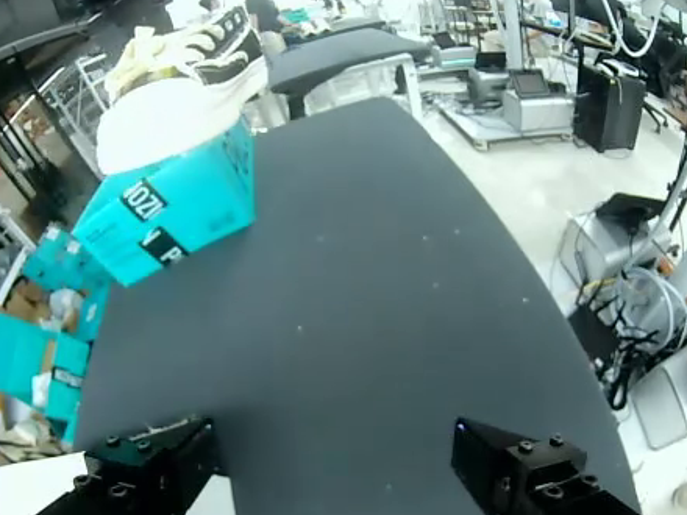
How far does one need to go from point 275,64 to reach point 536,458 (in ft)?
6.529

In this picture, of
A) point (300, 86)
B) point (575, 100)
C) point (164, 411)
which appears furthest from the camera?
point (575, 100)

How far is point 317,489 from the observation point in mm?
236

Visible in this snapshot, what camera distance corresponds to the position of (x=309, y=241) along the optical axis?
45.8cm

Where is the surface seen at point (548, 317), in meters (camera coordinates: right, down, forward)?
(0.213, 0.054, 0.291)

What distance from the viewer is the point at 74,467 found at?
0.171 meters

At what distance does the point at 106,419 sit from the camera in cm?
33.9

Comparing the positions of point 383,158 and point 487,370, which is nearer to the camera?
point 487,370

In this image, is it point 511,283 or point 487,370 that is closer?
point 487,370

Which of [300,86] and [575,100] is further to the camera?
[575,100]

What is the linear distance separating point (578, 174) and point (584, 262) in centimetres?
96.4

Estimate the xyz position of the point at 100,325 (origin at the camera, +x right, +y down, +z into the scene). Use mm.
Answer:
(-449, 107, 482)

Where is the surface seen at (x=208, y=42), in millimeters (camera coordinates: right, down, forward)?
(-99, -170, 199)

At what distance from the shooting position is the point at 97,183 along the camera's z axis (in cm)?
314.9

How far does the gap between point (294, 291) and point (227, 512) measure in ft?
0.871

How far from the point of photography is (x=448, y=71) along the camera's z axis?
9.157 ft

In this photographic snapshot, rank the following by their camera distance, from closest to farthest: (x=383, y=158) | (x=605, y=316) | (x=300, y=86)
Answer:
(x=383, y=158), (x=605, y=316), (x=300, y=86)

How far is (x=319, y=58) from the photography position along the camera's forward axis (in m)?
1.418

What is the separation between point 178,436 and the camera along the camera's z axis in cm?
7.8

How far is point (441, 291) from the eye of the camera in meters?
0.347

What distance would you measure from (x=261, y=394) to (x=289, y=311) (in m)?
0.105

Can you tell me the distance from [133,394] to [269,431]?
0.230 metres

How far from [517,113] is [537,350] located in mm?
1903
